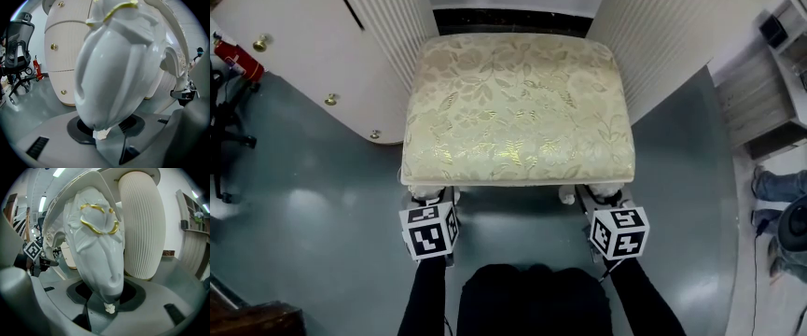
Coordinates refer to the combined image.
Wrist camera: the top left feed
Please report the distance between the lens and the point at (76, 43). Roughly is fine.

It's 0.13 m away.

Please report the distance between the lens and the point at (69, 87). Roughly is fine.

It's 0.19 m away.

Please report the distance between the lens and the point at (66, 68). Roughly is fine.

It's 0.16 m away.

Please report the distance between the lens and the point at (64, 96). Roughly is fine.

It's 0.21 m away.

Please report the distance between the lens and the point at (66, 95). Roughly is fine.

It's 0.21 m away.

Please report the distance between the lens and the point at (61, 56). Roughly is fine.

It's 0.13 m away.

